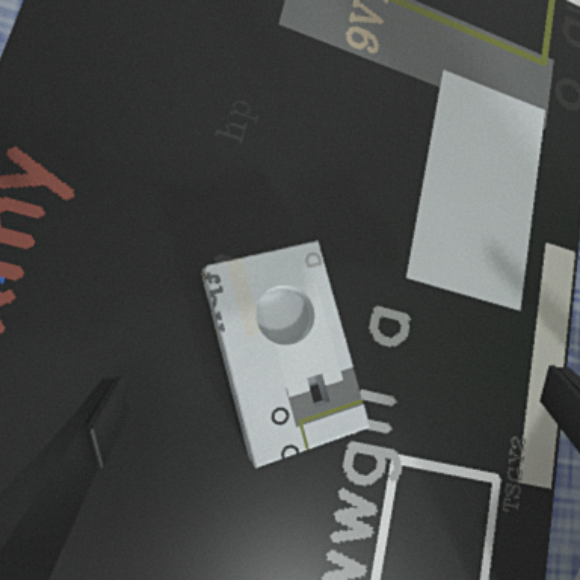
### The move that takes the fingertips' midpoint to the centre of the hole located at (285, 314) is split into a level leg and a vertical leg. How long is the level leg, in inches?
1

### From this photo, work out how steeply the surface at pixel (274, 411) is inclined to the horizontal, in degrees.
0

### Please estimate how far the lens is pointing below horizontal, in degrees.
75

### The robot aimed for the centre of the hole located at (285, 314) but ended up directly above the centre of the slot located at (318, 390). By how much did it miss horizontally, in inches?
1

